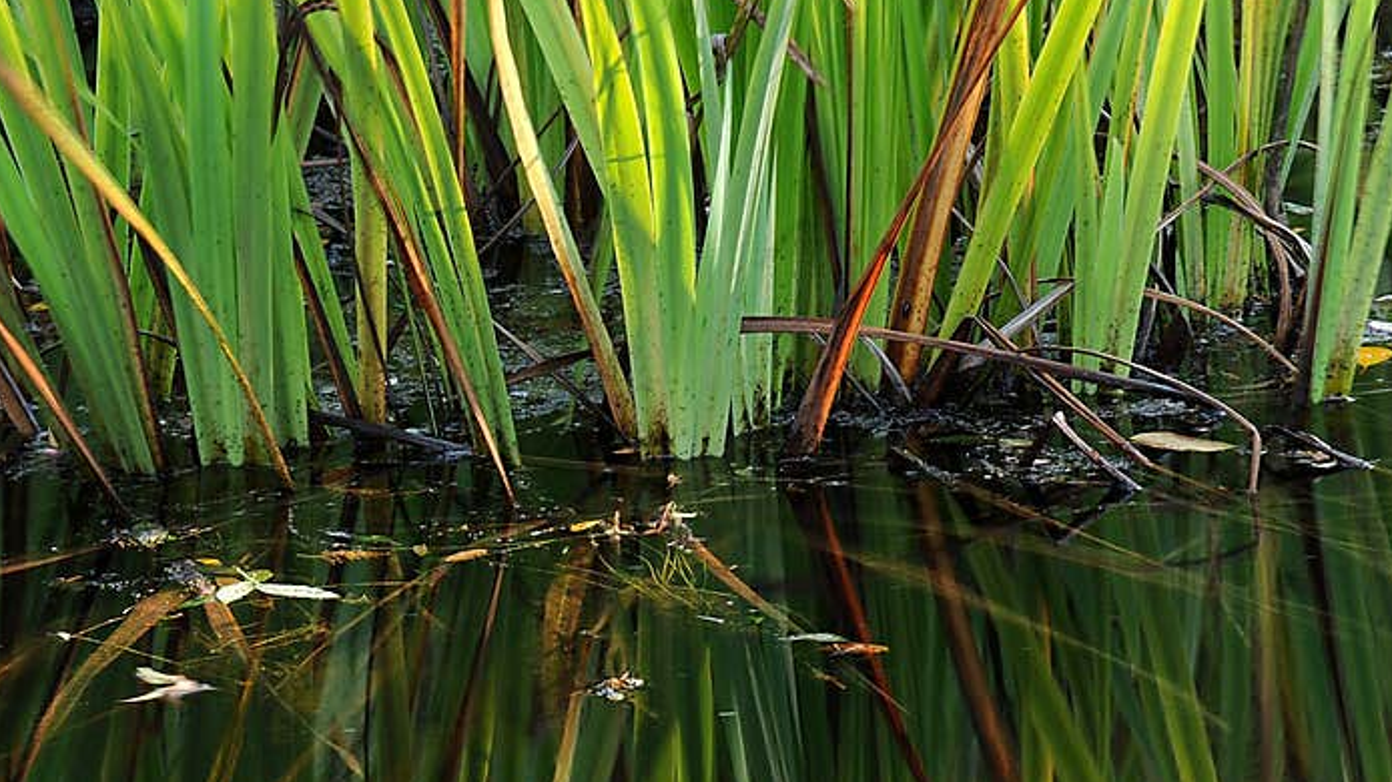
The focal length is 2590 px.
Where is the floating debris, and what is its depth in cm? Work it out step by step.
Position in the image: (267, 588)
Opposite edges: (217, 586), (341, 596)
Size in the image = sqrt((341 - 217)^2 + (596 - 586)^2) = 124 px
Actual size: about 8.0 cm
Depth = focal length * actual size / size in the image = 2590 * 8.0 / 124 = 167.1 cm
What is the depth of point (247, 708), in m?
1.496
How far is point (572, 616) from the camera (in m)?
1.607
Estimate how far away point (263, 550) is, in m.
1.725
